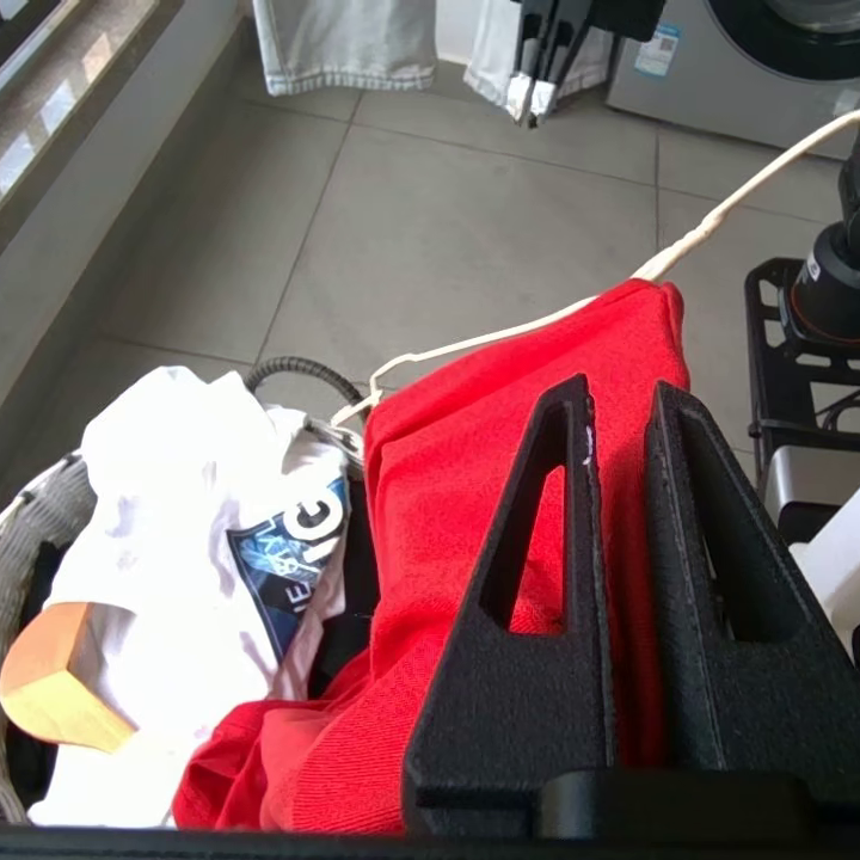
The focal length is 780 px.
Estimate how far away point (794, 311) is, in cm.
69.4
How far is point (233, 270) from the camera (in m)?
1.231
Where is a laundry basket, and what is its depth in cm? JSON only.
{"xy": [47, 515], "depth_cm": 63.4}
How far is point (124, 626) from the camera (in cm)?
58.8
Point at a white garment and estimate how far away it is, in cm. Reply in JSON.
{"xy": [206, 551], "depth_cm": 59.9}
